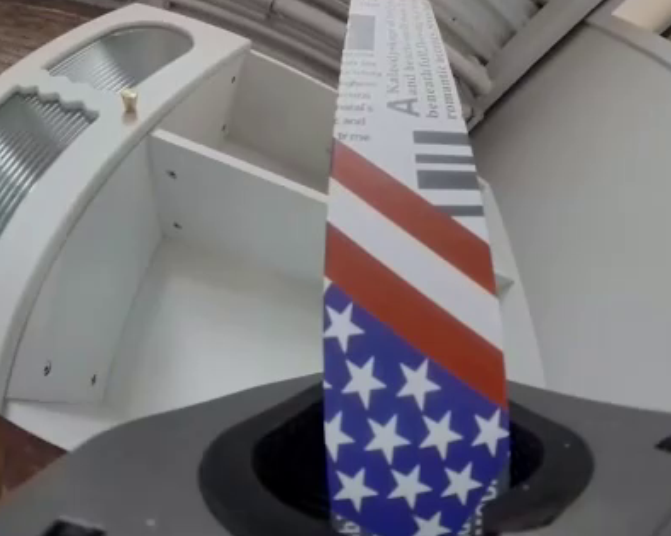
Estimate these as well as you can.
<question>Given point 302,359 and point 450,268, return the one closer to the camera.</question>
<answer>point 450,268</answer>
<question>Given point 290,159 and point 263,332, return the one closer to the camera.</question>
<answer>point 263,332</answer>
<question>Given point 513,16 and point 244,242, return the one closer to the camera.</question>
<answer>point 244,242</answer>
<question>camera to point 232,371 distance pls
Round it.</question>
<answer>44 cm</answer>
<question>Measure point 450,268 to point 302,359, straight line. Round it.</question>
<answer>47 cm</answer>
